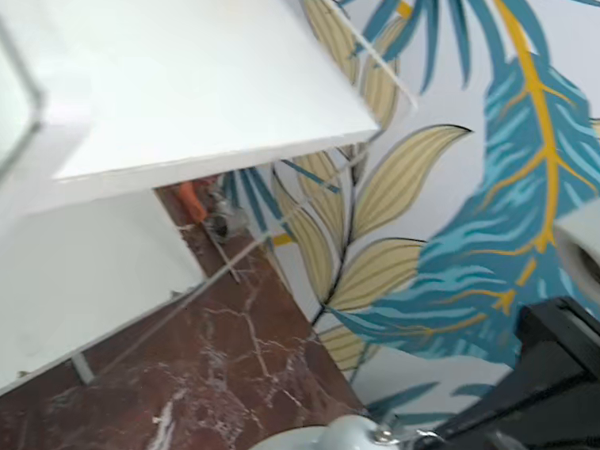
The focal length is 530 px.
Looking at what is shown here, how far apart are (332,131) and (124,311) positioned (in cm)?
17.4

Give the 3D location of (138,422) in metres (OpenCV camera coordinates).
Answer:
(-0.152, 0.170, 0.499)

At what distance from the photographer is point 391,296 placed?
838 millimetres

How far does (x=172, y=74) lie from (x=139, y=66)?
1.4cm

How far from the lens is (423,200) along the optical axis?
0.79 metres

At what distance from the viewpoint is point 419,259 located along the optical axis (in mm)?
812

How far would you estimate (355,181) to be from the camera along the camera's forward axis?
822 mm

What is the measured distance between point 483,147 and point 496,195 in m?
0.06

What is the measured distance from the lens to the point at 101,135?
0.12 metres

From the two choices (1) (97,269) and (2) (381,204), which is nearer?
(1) (97,269)

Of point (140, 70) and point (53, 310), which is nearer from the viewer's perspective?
point (140, 70)

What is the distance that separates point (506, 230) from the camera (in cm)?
76.1

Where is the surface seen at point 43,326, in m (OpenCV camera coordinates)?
(-0.141, 0.052, 0.280)

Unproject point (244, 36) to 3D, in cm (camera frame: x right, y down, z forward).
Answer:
(-2.7, -8.4, 24.2)

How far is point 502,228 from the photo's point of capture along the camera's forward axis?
761 mm

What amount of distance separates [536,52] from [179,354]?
55.4 cm

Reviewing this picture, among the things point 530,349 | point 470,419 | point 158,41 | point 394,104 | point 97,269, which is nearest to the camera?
point 158,41

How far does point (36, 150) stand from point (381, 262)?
77.3 centimetres

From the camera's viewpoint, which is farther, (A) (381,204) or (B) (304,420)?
(A) (381,204)

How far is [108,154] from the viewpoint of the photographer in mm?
114

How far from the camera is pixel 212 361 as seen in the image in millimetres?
621

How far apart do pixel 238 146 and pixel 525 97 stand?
63.8cm

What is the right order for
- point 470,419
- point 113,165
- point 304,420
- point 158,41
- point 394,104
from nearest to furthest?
point 113,165 < point 158,41 < point 470,419 < point 304,420 < point 394,104
